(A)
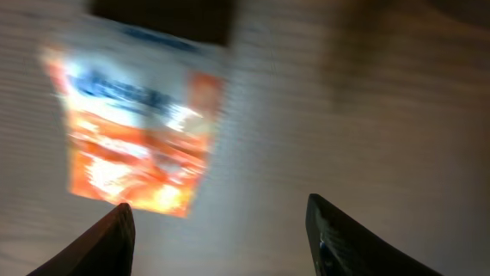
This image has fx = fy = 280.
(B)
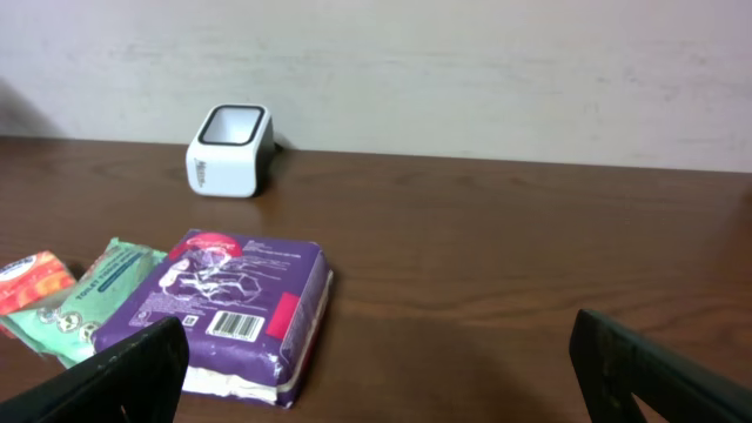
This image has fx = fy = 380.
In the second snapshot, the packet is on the left.
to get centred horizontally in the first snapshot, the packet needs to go right.
